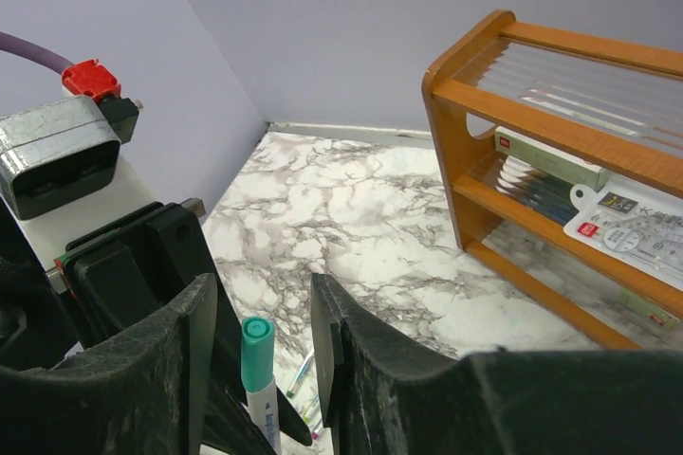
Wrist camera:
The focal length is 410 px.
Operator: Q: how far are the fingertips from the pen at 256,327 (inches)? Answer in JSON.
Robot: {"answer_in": 0.7}
